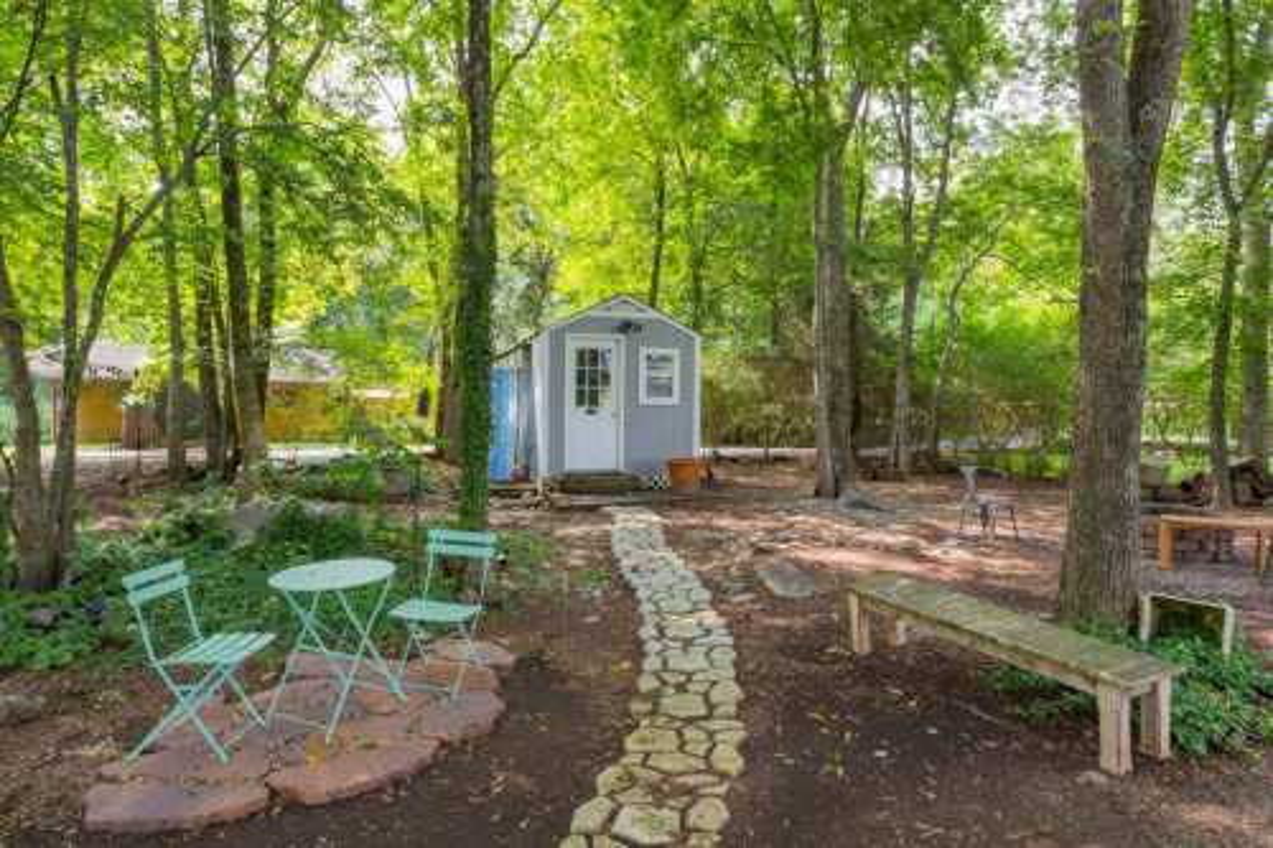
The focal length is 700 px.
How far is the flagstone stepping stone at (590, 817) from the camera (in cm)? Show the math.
Edge pixels: (605, 796), (576, 833)
Real size ≈ 18.0 cm
Size in the image = √((605 − 576)² + (833 − 796)²) = 47 px
Distance from the camera = focal length × real size ÷ size in the image = 700 × 18.0 ÷ 47 = 268.1 cm
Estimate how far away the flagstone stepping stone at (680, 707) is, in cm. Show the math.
Edge pixels: (659, 707), (708, 707)
Real size ≈ 25.4 cm
Size in the image = 708 − 659 = 49 px
Distance from the camera = focal length × real size ÷ size in the image = 700 × 25.4 ÷ 49 = 362.9 cm
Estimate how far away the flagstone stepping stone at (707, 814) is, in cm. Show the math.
Edge pixels: (686, 815), (729, 815)
Real size ≈ 16.6 cm
Size in the image = 729 − 686 = 43 px
Distance from the camera = focal length × real size ÷ size in the image = 700 × 16.6 ÷ 43 = 270.2 cm
